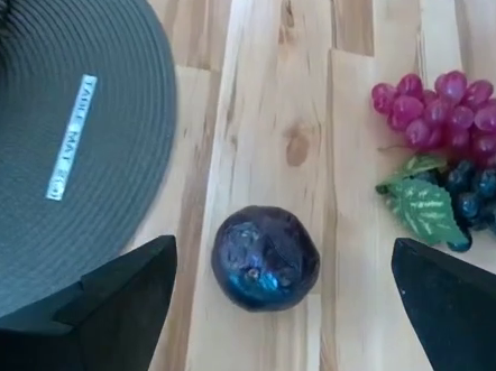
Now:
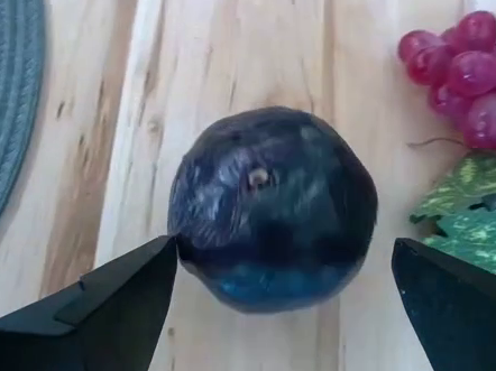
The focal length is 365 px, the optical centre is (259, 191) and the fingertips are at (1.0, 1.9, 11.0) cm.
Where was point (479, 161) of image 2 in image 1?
[419, 157]
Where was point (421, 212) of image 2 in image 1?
[381, 183]
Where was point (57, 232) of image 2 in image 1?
[186, 194]
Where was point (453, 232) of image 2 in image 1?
[397, 193]
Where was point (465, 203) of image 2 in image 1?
[402, 177]
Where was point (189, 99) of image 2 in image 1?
[250, 125]
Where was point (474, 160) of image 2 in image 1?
[416, 157]
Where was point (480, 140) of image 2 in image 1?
[414, 144]
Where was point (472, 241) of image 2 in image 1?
[407, 197]
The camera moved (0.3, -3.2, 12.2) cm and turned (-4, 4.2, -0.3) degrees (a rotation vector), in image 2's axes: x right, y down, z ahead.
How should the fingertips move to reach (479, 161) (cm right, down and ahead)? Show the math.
Match in image 1: (419, 157)
Lens distortion: small
With the camera's turn undone = (419, 157) rotated by (4, -4.2, 0.3) degrees = (390, 133)
Parallax in x = 390 - 479 = -89 px
Pixels from centre = 390 - 259 = 131 px
Depth = (focal length · move right - pixels from centre · move ahead) / parallax = (365 · 0.3 - 131 · 12.2) / (-89) = (109.5 - 1598.2) / (-89) = -1488.7 / (-89) = 16.7 cm
Right of the camera = (x - centre x) · depth / focal length = (479 - 259) · 16.7 / 365 = 10.1 cm
Down from the camera = (y - centre y) · depth / focal length = (161 - 191) · 16.7 / 365 = -1.4 cm
Offset = (right, down, depth) - fingertips = (10.1, -1.4, 16.7) - (1.0, 1.9, 11.0) = (9.1, -3.3, 5.7) cm
Is that point where the fingertips would close? no
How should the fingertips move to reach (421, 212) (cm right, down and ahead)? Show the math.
Match in image 1: (381, 183)
Lens distortion: small
With the camera's turn undone = (381, 183) rotated by (4, -4.2, 0.3) degrees = (352, 158)
Parallax in x = 352 - 421 = -69 px
Pixels from centre = 352 - 259 = 93 px
Depth = (focal length · move right - pixels from centre · move ahead) / parallax = (365 · 0.3 - 93 · 12.2) / (-69) = (109.5 - 1134.6) / (-69) = -1025.1 / (-69) = 14.9 cm
Right of the camera = (x - centre x) · depth / focal length = (421 - 259) · 14.9 / 365 = 6.6 cm
Down from the camera = (y - centre y) · depth / focal length = (212 - 191) · 14.9 / 365 = 0.9 cm
Offset = (right, down, depth) - fingertips = (6.6, 0.9, 14.9) - (1.0, 1.9, 11.0) = (5.6, -1.0, 3.9) cm
Is that point where the fingertips would close? no
